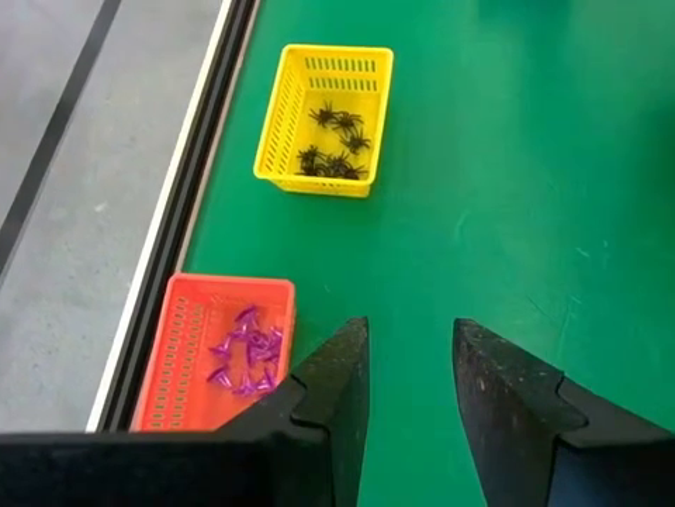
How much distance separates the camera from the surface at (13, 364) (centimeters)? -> 139 cm
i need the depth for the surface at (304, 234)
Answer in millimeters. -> 463 mm
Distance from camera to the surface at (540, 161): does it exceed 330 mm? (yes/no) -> yes
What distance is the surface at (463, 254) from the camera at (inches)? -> 17 in
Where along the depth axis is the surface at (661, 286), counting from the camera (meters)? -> 0.39 m
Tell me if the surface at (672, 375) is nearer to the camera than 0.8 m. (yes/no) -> yes
